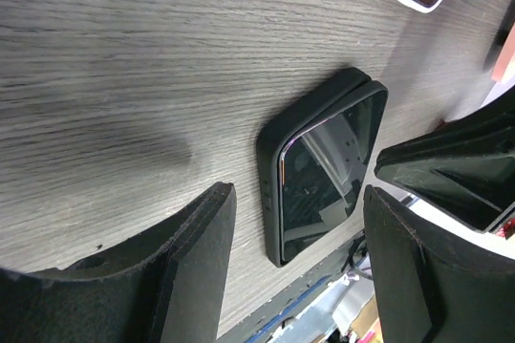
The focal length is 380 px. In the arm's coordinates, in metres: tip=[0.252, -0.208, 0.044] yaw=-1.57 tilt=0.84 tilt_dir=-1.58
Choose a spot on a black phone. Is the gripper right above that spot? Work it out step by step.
Black phone: at (315, 146)
Going straight down, the gripper lands at: (241, 145)
Error right in the image ≈ 0.031 m
Error up in the image ≈ -0.015 m
Image right, in the arm's axes = (cos(yaw), sin(yaw)) = (cos(-1.57), sin(-1.57)) = (0.001, -1.000)
Image up, in the arm's axes = (-sin(yaw), cos(yaw)) = (1.000, 0.001)
Move = error right × image right + error up × image up = 0.031 × (0.001, -1.000) + (-0.015) × (1.000, 0.001) = (-0.015, -0.031) m
New position = tip + move = (0.252, -0.208) + (-0.015, -0.031) = (0.237, -0.239) m
Distance to move = √((-0.015)² + (-0.031)²) = 0.034 m
Lined up (within 0.02 m)? 0.034 ≥ 0.02, so no
